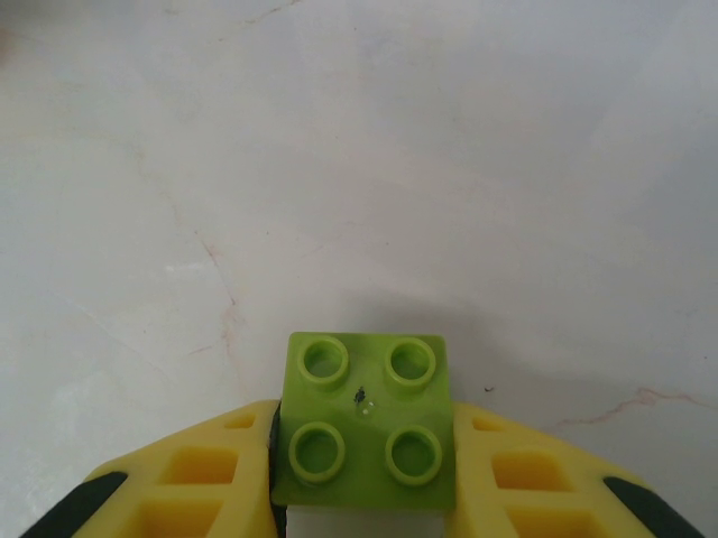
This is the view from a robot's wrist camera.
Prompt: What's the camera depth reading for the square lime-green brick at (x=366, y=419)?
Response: 7.8 cm.

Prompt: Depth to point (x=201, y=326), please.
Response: 12.0 cm.

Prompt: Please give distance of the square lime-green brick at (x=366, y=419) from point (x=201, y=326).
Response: 6.2 cm.

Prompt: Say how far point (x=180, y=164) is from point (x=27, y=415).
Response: 8.2 cm.

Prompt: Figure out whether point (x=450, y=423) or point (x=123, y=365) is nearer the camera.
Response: Point (x=450, y=423).

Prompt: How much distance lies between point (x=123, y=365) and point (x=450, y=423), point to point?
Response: 9.0 cm.

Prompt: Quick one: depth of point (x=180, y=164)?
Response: 13.7 cm.

